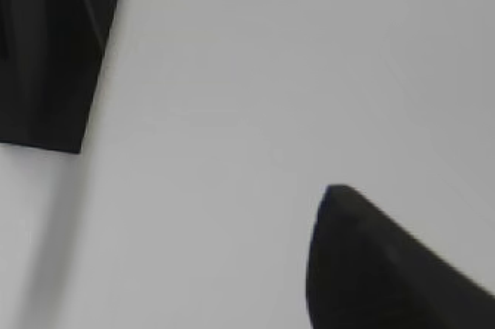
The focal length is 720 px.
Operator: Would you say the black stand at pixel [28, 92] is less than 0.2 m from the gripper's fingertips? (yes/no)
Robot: no
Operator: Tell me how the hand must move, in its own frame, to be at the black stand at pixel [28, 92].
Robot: left: 0.056 m / down: 0.090 m / forward: 0.270 m
